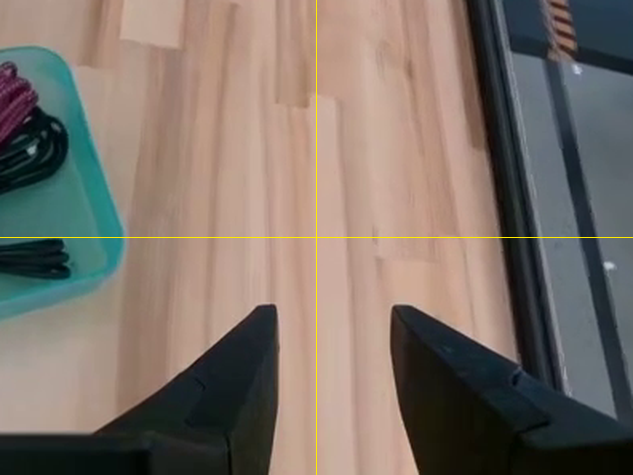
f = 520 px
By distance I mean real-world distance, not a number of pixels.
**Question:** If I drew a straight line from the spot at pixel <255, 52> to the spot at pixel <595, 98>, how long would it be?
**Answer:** It's about 1.785 meters.

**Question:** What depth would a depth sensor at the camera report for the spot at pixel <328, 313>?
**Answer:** It's roughly 0.341 meters from the lens.

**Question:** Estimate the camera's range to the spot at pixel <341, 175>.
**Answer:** Around 0.375 meters.

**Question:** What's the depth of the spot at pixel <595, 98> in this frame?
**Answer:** About 1.816 meters from the camera.

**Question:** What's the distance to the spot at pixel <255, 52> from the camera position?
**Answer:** 0.382 meters or so.

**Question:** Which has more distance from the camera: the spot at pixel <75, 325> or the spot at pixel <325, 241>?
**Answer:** I'd go with the spot at pixel <325, 241>.

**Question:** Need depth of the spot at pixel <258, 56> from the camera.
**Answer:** Estimated at 0.382 meters.

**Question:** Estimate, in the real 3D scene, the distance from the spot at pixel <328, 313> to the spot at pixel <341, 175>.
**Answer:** About 0.101 meters apart.

